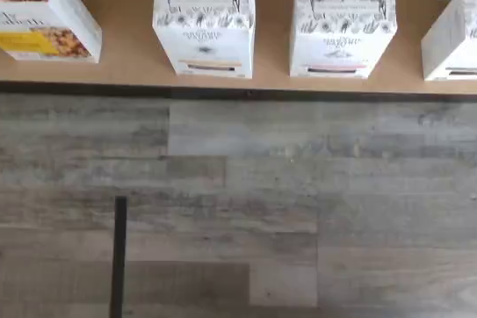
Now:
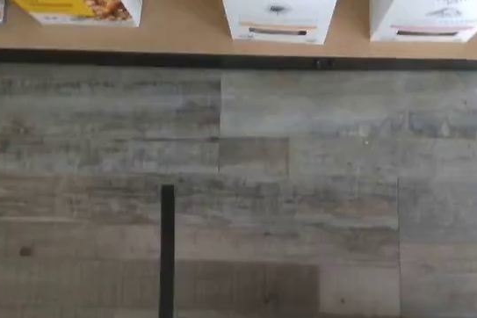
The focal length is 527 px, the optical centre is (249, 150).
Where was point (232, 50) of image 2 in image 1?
[175, 83]
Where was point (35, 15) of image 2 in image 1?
[10, 53]
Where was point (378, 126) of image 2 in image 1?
[301, 147]
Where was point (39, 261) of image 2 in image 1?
[8, 263]
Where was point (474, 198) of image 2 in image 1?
[380, 207]
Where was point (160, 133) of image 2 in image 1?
[116, 152]
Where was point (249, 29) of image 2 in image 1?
[188, 65]
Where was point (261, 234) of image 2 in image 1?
[201, 238]
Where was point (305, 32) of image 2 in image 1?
[233, 69]
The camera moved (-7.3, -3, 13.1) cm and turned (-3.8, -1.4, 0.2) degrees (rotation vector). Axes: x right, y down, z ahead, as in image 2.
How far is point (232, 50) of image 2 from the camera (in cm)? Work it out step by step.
In image 1: (175, 83)
Lens distortion: small
Corrected for the turn = (175, 83) rotated by (3.8, 1.4, -0.2) degrees = (187, 48)
Disparity in x = 187 - 232 = -45 px
Pixels from centre = 187 - 249 = -62 px
Depth = (focal length · move right - pixels from centre · move ahead) / disparity = (527 · (-7.3) - (-62) · 13.1) / (-45) = (-3847.1 - (-812.2)) / (-45) = -3034.9 / (-45) = 67.4 cm
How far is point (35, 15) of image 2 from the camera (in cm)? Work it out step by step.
In image 1: (10, 53)
Lens distortion: small
Corrected for the turn = (10, 53) rotated by (3.8, 1.4, -0.2) degrees = (22, 18)
Disparity in x = 22 - 35 = -13 px
Pixels from centre = 22 - 249 = -227 px
Depth = (focal length · move right - pixels from centre · move ahead) / disparity = (527 · (-7.3) - (-227) · 13.1) / (-13) = (-3847.1 - (-2973.7)) / (-13) = -873.4 / (-13) = 67.2 cm
